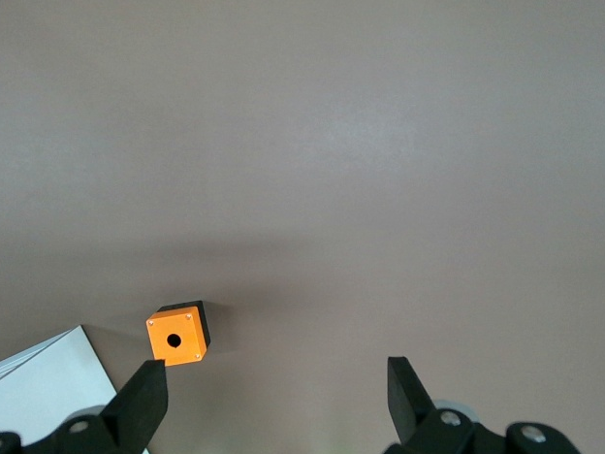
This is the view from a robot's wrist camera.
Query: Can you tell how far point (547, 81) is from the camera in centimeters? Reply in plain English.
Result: Estimated at 57.6 cm.
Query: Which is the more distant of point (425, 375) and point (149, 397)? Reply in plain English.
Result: Looks like point (425, 375).
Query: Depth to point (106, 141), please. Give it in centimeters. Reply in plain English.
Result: That's 58.9 cm.
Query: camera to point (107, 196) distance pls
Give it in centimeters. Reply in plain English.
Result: 60.0 cm or so.
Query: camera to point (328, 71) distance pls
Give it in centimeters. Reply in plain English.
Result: I'd estimate 57.4 cm.
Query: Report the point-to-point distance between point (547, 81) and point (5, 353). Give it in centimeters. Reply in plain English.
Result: Around 99.2 cm, point to point.
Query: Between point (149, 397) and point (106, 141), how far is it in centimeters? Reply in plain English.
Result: The distance is about 55.9 cm.
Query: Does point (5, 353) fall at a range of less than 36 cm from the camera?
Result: no
